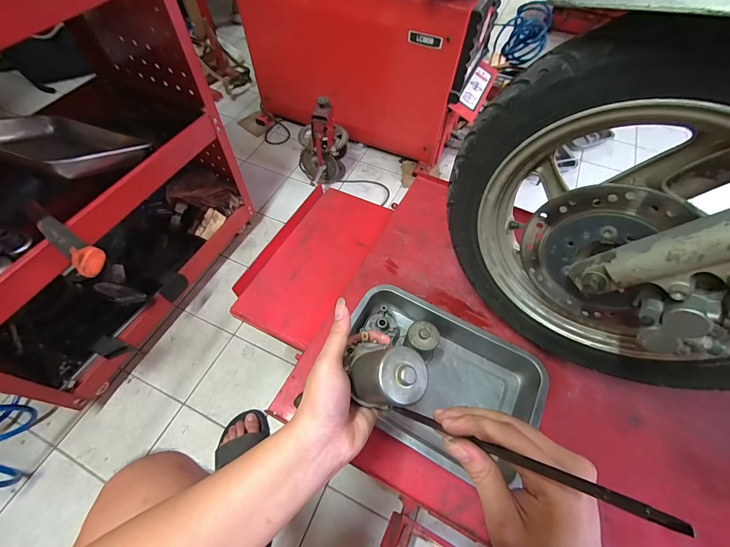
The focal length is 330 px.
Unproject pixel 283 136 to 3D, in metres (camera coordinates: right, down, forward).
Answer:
(-0.331, -0.558, 1.332)

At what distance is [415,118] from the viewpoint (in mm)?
1136

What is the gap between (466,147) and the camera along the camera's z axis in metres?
0.432

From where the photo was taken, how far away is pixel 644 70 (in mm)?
290

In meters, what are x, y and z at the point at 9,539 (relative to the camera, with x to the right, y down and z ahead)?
(-0.731, 0.548, 0.675)

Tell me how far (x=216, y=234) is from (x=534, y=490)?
95.1 centimetres

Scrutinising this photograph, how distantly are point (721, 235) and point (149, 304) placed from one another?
1.010 m

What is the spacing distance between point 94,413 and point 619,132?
192.1cm

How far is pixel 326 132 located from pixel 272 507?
1011mm

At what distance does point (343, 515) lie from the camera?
692mm

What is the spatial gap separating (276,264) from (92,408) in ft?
2.045

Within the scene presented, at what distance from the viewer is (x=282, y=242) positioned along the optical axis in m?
0.663

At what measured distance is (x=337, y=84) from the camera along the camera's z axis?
124.7 centimetres

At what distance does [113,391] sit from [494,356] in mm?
902

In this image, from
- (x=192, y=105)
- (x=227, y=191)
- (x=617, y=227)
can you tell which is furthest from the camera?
(x=227, y=191)

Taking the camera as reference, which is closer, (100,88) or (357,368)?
(357,368)

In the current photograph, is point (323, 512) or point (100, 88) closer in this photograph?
point (323, 512)

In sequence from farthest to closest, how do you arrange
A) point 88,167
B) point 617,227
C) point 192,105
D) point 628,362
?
1. point 192,105
2. point 88,167
3. point 628,362
4. point 617,227

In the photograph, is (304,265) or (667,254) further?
(304,265)

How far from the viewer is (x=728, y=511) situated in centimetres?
44.3

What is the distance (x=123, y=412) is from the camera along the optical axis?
79.0 cm

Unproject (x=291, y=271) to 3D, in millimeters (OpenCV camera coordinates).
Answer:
(-141, -4, 631)

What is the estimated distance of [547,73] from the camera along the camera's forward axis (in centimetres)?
33.0
